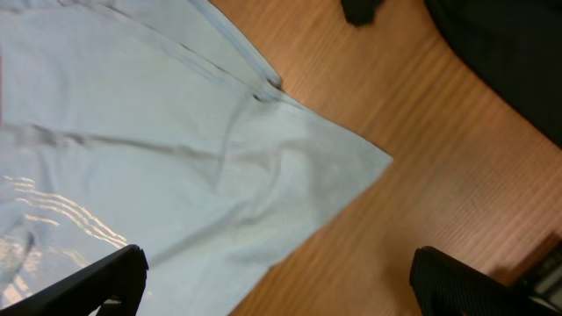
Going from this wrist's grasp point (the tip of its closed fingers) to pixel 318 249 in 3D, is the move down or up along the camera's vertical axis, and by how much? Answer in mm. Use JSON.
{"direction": "down", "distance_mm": 64}

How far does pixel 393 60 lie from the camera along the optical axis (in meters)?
0.263

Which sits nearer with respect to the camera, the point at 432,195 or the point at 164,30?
the point at 432,195

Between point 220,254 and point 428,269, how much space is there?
280 mm

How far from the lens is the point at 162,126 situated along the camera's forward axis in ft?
1.059

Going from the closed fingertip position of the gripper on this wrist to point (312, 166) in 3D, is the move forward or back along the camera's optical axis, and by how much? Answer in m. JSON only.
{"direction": "forward", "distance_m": 0.198}

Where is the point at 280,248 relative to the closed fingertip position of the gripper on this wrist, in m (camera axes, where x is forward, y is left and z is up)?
(0.218, -0.002, -0.066)

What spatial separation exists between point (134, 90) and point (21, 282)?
336mm

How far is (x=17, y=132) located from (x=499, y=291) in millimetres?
501

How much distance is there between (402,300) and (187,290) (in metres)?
0.246

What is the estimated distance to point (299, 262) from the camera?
31.0 cm

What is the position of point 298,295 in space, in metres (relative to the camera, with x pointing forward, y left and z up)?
(0.316, -0.022, -0.154)

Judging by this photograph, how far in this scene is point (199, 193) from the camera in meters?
0.324

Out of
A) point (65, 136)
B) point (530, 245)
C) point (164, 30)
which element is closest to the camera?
point (530, 245)

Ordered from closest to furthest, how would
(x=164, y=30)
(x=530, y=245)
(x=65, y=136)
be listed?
(x=530, y=245), (x=164, y=30), (x=65, y=136)

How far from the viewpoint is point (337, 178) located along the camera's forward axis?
0.949ft

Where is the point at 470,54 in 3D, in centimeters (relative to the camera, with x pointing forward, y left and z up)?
(24.3, -16.5, 8.8)

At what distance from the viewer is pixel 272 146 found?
0.299 metres

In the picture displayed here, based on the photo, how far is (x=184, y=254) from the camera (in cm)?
33.9

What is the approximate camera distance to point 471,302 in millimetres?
67

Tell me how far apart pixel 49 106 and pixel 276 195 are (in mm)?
306

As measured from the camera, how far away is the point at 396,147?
273mm

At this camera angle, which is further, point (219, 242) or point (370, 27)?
point (219, 242)

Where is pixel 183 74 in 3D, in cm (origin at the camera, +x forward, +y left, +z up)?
(30.9, 10.3, 9.0)

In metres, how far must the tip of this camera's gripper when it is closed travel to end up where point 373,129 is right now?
0.212

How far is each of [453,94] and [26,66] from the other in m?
0.486

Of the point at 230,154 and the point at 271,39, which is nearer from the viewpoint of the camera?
the point at 271,39
